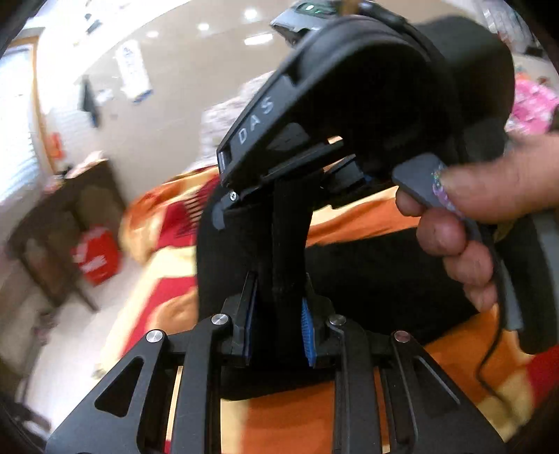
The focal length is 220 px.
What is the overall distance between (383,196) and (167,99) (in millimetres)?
1418

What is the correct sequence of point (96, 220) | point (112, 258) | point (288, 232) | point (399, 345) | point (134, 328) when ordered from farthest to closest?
point (96, 220) → point (112, 258) → point (134, 328) → point (288, 232) → point (399, 345)

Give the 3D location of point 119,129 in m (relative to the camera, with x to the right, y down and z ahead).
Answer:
(-1.173, -0.741, 1.156)

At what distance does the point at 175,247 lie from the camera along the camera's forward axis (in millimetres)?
374

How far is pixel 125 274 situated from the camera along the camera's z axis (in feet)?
4.109

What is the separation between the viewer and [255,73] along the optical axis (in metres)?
1.031

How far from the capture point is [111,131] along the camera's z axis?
115.4 cm

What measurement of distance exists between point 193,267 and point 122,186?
160.6cm

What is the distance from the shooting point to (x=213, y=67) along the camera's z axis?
1.006 m

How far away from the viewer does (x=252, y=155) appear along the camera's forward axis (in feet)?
0.238

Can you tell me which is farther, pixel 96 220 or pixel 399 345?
pixel 96 220

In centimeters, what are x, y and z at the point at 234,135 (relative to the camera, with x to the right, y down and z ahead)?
(-1.6, -3.5, 7.5)

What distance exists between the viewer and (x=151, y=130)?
1.189 m

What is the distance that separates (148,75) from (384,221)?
1617 mm

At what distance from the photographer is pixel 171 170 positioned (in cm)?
134.6

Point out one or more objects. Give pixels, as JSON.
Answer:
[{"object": "black pants", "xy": [366, 276]}]

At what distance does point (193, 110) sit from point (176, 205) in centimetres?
105.7

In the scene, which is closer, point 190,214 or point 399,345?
point 399,345
